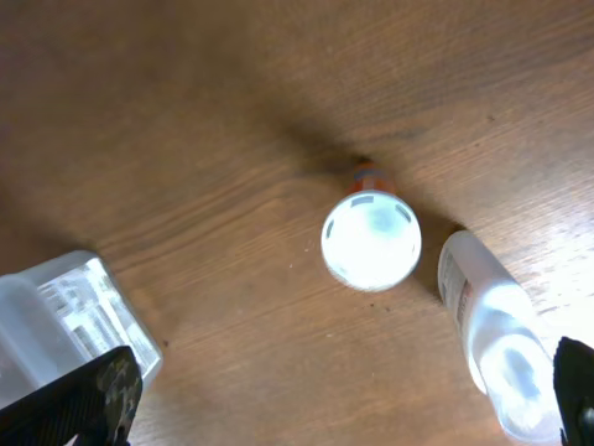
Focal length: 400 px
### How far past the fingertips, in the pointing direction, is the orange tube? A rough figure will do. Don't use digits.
Five centimetres

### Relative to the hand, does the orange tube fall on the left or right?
Right

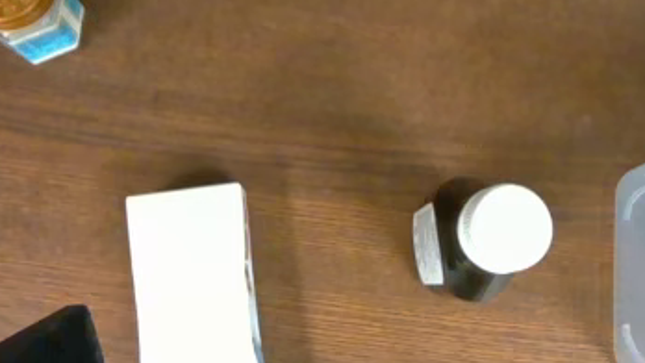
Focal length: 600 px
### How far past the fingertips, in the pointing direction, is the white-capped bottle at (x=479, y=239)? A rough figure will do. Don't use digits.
Ten centimetres

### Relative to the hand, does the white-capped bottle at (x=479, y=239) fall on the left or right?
Right

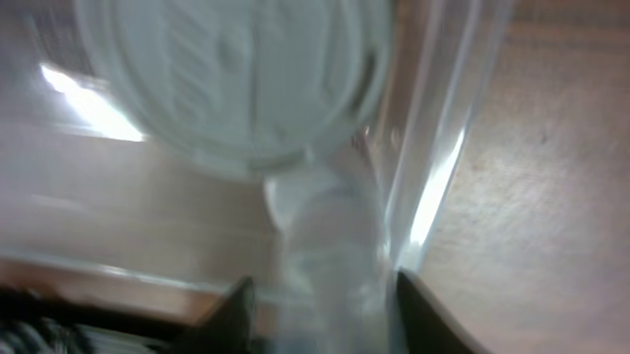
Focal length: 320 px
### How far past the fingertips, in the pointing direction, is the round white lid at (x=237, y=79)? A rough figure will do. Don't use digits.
Twelve centimetres

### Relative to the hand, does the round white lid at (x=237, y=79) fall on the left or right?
Left

